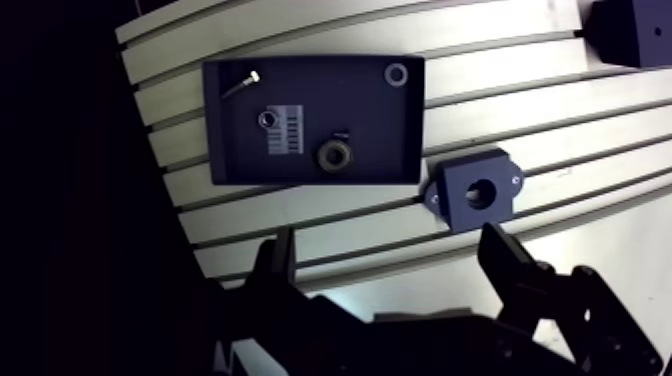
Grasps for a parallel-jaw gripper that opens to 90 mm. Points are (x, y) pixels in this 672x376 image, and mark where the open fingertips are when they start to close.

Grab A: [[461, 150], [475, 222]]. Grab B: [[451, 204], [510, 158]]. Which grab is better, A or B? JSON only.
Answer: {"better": "A", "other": "finger_hits_object"}

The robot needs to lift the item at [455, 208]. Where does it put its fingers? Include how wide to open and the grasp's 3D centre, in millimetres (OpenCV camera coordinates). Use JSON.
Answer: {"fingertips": [[486, 143], [490, 218]], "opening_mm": 88, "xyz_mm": [184, -11, 394]}

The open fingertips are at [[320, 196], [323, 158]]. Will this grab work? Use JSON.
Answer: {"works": true}

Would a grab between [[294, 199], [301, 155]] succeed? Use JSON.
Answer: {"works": true}

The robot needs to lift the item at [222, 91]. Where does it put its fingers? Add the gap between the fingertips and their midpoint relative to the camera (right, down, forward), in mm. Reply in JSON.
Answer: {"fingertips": [[315, 166], [315, 189]], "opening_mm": 25, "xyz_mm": [-6, -14, 393]}

